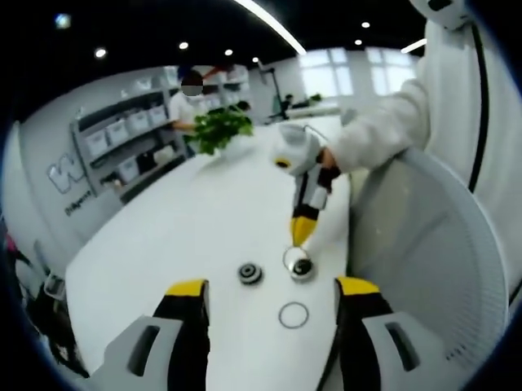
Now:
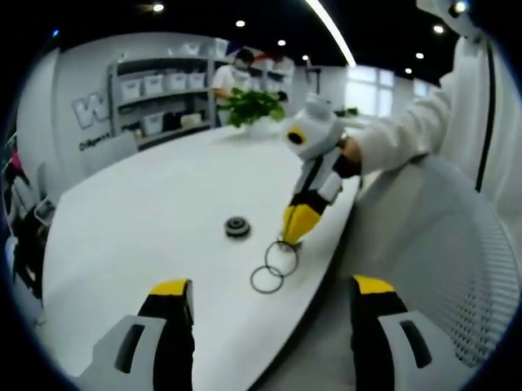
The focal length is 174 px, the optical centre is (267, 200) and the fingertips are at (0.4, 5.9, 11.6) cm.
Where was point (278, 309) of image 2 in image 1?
[312, 338]
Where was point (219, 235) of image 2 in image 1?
[236, 285]
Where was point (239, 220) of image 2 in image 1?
[250, 266]
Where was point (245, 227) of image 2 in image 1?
[257, 273]
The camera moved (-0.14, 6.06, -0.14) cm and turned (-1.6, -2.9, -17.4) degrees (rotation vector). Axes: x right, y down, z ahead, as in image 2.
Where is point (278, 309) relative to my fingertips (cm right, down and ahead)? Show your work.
Same point in image 1: (312, 338)
Lens distortion: too large to triangulate
Estimated depth ≈ 17.8 cm
Right of the camera ≈ 1.4 cm
Down from the camera ≈ 13.2 cm
From the fingertips = (right, down, depth) − fingertips = (1.4, 13.2, 17.8) − (0.4, 5.9, 11.6) = (1.0, 7.3, 6.2) cm
Between the fingers? no
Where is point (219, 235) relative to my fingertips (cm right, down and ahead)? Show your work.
Same point in image 1: (236, 285)
Lens distortion: too large to triangulate
Estimated depth ≈ 28.7 cm
Right of the camera ≈ -8.2 cm
Down from the camera ≈ 6.1 cm
From the fingertips = (right, down, depth) − fingertips = (-8.2, 6.1, 28.7) − (0.4, 5.9, 11.6) = (-8.6, 0.2, 17.1) cm
Between the fingers? no
